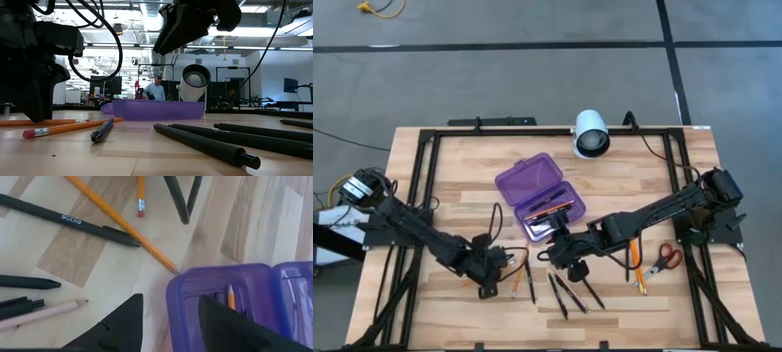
- What's the approach distance from the fingertips to the open purple supply box at (241, 300)?
A. 151mm B. 685mm C. 414mm D. 250mm
- A
- What lateral offset do the fingertips have to make up to be aligned with the open purple supply box at (241, 300)?
A. right: 102mm B. left: 102mm
- A
